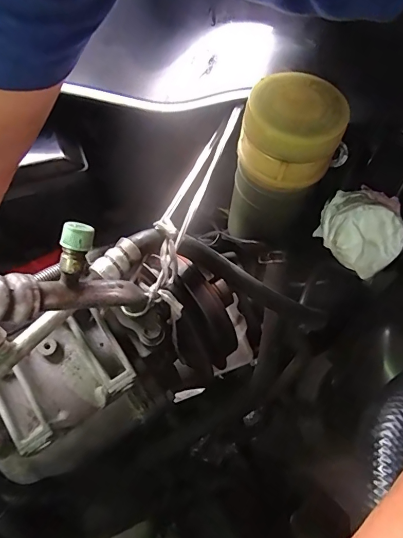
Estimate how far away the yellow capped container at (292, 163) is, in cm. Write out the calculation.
Endpoints: (304, 73), (263, 239)
Real size ≈ 15.2 cm
Size in pixels = √((304 - 263)² + (239 - 73)²) = 171 px
Focal length ≈ 390 px
Distance = focal length × real size / size in pixels = 390 × 15.2 / 171 = 34.7 cm
